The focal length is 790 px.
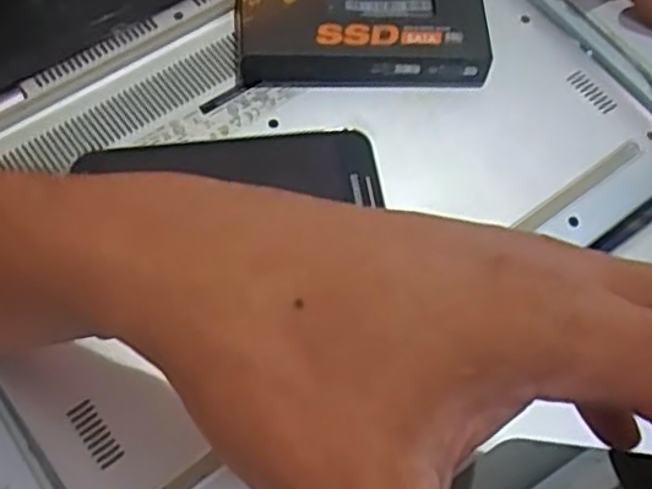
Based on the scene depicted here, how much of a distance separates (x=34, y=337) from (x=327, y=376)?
0.112m

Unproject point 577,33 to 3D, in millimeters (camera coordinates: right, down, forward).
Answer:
(133, -111, 416)

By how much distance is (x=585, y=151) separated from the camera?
360mm

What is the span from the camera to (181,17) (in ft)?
1.230

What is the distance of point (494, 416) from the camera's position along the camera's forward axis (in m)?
0.161

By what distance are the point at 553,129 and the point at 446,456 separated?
0.239m

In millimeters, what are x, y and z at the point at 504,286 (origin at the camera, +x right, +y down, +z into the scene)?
(36, 8, 160)

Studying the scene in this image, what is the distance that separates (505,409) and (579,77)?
0.852 feet

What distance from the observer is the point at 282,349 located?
163 millimetres

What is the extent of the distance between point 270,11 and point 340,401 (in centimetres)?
24.5

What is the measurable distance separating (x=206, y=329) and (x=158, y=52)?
23.2 centimetres

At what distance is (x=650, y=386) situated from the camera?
0.157m

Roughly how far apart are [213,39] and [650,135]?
210mm

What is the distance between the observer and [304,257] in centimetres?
16.8

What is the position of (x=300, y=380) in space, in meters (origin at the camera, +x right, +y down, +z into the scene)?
(-0.005, 0.028, 0.161)

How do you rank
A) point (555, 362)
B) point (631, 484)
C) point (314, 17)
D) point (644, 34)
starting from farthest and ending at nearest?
point (644, 34) > point (314, 17) > point (631, 484) > point (555, 362)

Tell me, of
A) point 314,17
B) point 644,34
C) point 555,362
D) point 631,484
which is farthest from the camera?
point 644,34

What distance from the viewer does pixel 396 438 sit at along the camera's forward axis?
156mm

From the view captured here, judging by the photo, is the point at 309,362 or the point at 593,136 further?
the point at 593,136

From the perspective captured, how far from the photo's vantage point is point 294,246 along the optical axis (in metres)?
0.169

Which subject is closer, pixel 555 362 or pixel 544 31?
pixel 555 362

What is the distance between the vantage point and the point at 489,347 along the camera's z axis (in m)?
0.157
